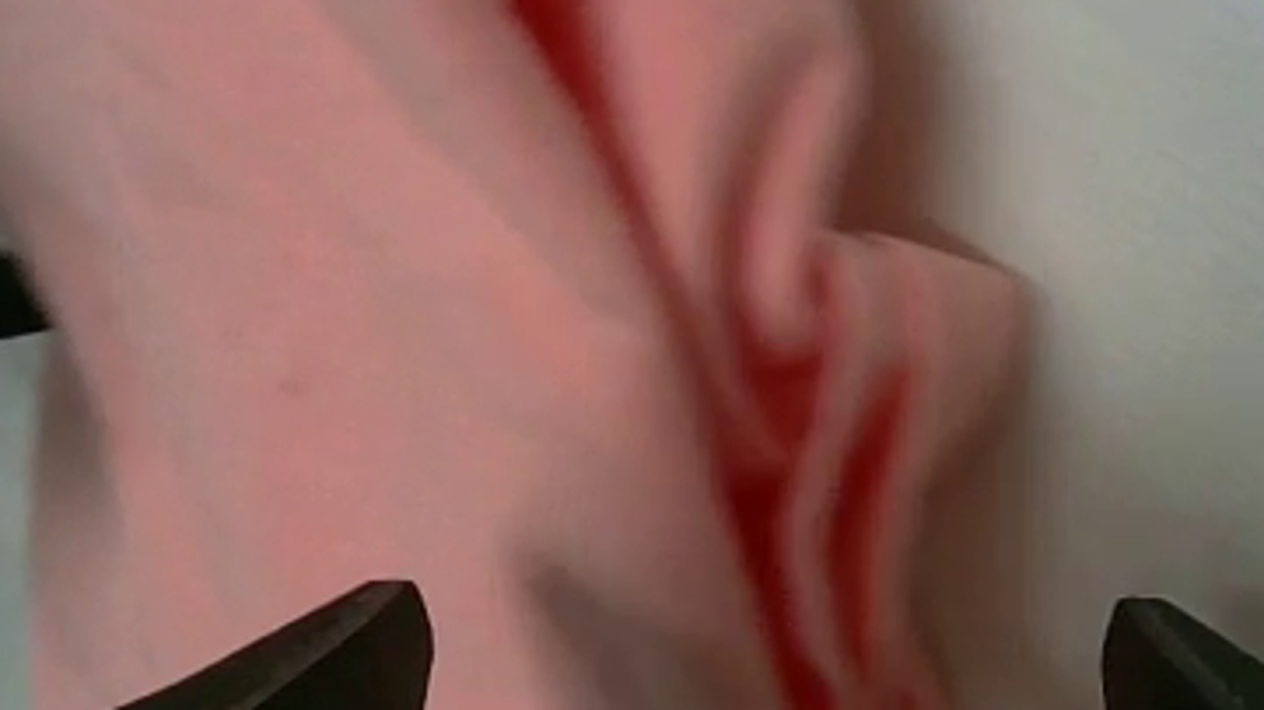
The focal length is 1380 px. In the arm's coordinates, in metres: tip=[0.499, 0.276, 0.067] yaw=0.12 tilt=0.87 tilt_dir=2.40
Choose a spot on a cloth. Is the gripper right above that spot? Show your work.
Cloth: pixel (404, 68)
Where the gripper would land: (910, 561)
Error right in the image ~ -0.059 m
Error up in the image ~ 0.059 m
Image right, in the arm's axes = (cos(yaw), sin(yaw)) = (cos(0.12), sin(0.12)) = (0.993, 0.120)
Image up, in the arm's axes = (-sin(yaw), cos(yaw)) = (-0.120, 0.993)
Move = error right * image right + error up * image up = -0.059 * (0.993, 0.120) + 0.059 * (-0.120, 0.993) = (-0.066, 0.052) m
Target = tip + move = (0.499, 0.276) + (-0.066, 0.052) = (0.433, 0.328) m
Length of the move = sqrt((-0.066)**2 + 0.052**2) = 0.084 m
Lined up (within 0.02 m)? 0.084 >= 0.02, so no
